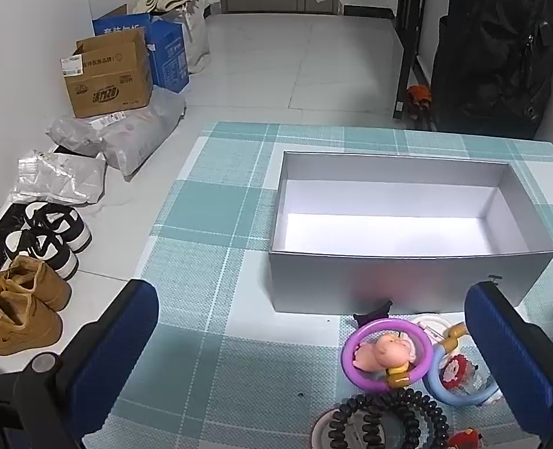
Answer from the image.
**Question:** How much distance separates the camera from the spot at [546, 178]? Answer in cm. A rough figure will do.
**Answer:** By my estimate, the spot at [546, 178] is 31 centimetres from the camera.

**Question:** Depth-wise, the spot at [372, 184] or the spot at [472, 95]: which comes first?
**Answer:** Between the spot at [372, 184] and the spot at [472, 95], the lens is nearest to the spot at [372, 184].

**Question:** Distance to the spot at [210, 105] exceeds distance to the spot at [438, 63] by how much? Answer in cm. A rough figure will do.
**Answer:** Along the optical axis, the spot at [210, 105] is offset behind the spot at [438, 63] by 69 centimetres.

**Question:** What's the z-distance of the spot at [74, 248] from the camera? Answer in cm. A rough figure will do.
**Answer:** In camera coordinates, the spot at [74, 248] has a depth of 80 centimetres.

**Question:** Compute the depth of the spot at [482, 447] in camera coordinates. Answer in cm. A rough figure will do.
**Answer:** Seen from the camera, the spot at [482, 447] lies at a depth of 16 centimetres.

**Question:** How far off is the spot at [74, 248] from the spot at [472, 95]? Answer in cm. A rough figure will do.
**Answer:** From the spot at [472, 95] to the spot at [74, 248] it is 93 centimetres.

